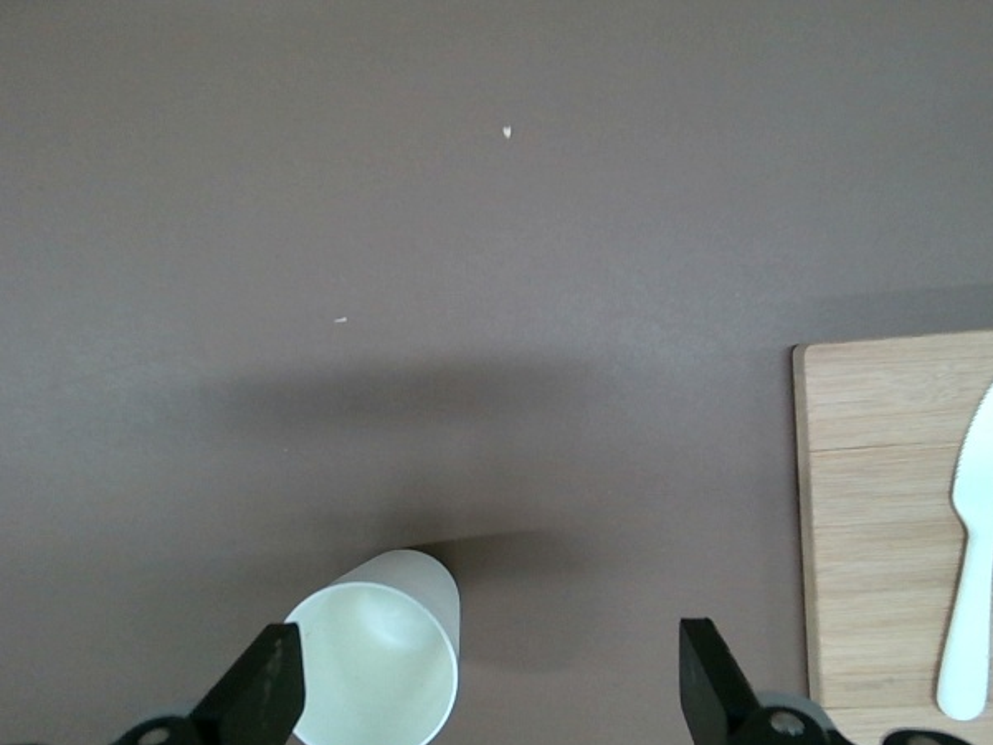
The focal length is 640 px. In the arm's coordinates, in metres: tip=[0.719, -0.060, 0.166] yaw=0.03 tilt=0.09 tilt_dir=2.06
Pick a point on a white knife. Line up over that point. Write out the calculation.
White knife: at (978, 537)
Going straight down, the gripper lands at: (521, 502)
Offset right in the image ≈ 0.221 m
Offset up in the image ≈ -0.015 m
Image right, in the arm's axes = (cos(yaw), sin(yaw)) = (cos(0.03), sin(0.03)) = (1.000, 0.030)
Image up, in the arm's axes = (-sin(yaw), cos(yaw)) = (-0.030, 1.000)
Move = offset right * image right + offset up * image up = 0.221 * (1.000, 0.030) + (-0.015) * (-0.030, 1.000) = (0.221, -0.008) m
Target = tip + move = (0.719, -0.060) + (0.221, -0.008) = (0.940, -0.068) m
Length of the move = sqrt(0.221^2 + (-0.008)^2) = 0.221 m
Already lined up (within 0.02 m)? 0.221 >= 0.02, so no
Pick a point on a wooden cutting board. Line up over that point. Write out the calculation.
Wooden cutting board: at (899, 527)
Going straight down, the gripper lands at: (521, 502)
Offset right in the image ≈ 0.184 m
Offset up in the image ≈ -0.011 m
Image right, in the arm's axes = (cos(yaw), sin(yaw)) = (cos(0.03), sin(0.03)) = (1.000, 0.030)
Image up, in the arm's axes = (-sin(yaw), cos(yaw)) = (-0.030, 1.000)
Move = offset right * image right + offset up * image up = 0.184 * (1.000, 0.030) + (-0.011) * (-0.030, 1.000) = (0.184, -0.005) m
Target = tip + move = (0.719, -0.060) + (0.184, -0.005) = (0.903, -0.065) m
Length of the move = sqrt(0.184^2 + (-0.005)^2) = 0.184 m
Already lined up (within 0.02 m)? 0.184 >= 0.02, so no
